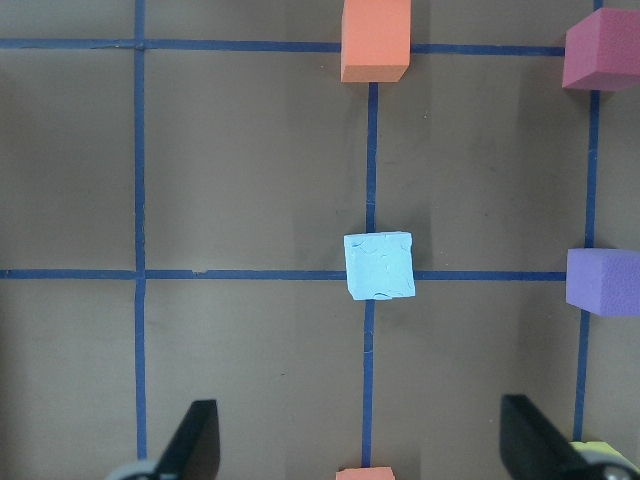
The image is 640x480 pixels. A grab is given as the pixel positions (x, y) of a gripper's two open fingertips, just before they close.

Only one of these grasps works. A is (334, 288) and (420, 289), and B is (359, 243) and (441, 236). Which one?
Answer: A

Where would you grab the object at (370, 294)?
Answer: [[334, 266], [416, 261]]

